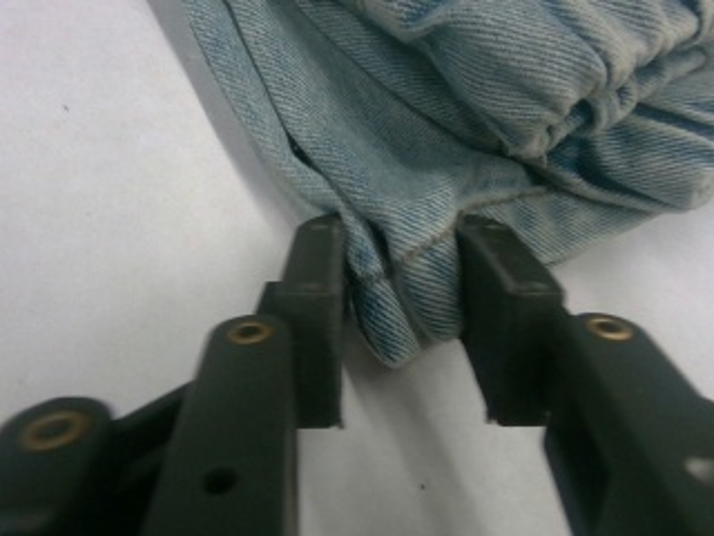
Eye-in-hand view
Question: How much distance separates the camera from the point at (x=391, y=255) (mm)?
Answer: Roughly 82 mm

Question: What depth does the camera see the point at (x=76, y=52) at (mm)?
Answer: Roughly 113 mm

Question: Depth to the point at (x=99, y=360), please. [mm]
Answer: Roughly 97 mm

